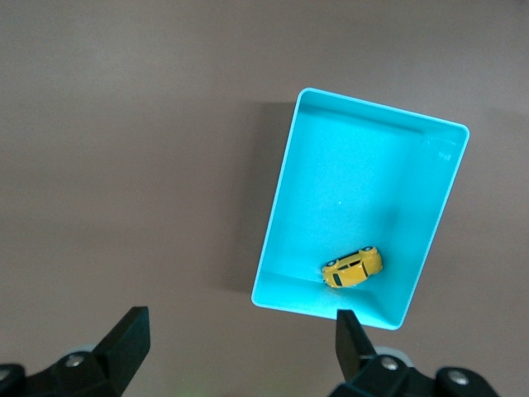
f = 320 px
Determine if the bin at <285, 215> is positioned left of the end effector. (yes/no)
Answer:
No
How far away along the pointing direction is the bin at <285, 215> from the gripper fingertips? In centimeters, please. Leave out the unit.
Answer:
38.8
